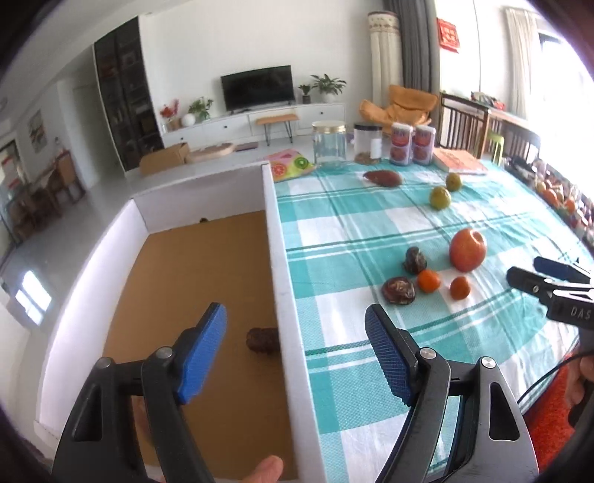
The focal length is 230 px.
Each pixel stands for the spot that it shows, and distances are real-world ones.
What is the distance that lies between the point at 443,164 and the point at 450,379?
693 mm

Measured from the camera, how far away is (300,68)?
2161 mm

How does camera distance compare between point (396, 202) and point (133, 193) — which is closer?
point (396, 202)

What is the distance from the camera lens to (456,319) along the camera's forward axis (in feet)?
0.762

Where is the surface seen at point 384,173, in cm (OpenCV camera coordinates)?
(20.7, -16.6, 47.9)

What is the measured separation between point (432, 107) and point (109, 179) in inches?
180.00

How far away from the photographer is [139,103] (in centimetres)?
200.2

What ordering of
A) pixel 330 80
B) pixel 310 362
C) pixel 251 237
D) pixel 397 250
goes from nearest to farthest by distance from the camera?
1. pixel 310 362
2. pixel 397 250
3. pixel 251 237
4. pixel 330 80

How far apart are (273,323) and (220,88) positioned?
2.943 meters

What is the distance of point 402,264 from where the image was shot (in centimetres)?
31.5

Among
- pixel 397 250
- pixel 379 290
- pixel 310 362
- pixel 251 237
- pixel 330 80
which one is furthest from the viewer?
pixel 330 80

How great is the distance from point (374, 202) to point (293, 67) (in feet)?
8.774

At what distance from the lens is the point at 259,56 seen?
201.6cm

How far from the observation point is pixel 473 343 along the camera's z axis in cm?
20.1

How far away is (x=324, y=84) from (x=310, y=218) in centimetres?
266.1

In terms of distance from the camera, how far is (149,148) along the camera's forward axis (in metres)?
2.421

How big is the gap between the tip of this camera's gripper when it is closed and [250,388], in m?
0.140

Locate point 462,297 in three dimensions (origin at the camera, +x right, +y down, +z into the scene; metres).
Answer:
(0.226, 0.069, 0.243)

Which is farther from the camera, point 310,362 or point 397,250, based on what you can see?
point 397,250

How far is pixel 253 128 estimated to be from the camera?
2469 millimetres

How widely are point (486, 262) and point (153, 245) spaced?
0.616 m

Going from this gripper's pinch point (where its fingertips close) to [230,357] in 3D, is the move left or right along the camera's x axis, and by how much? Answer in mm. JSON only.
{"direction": "left", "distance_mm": 71}

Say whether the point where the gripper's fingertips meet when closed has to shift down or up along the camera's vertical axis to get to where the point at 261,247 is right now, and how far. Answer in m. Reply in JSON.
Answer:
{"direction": "up", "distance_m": 0.032}

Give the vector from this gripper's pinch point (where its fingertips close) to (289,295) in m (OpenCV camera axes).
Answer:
(-0.003, 0.004, 0.045)

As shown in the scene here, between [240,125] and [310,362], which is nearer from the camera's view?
[310,362]

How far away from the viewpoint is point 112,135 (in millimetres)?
2147

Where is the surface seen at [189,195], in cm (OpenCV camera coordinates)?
(-19.8, -9.6, 39.3)
